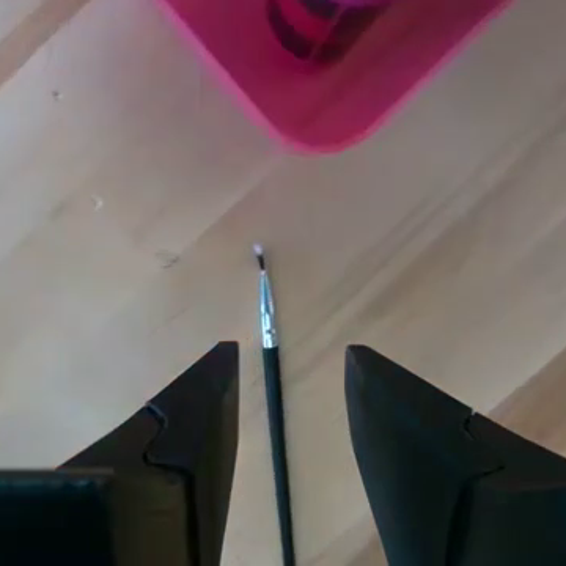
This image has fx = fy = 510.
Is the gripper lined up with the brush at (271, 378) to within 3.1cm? no
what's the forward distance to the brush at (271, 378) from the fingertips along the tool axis 3in
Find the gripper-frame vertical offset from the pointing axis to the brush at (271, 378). down 2in
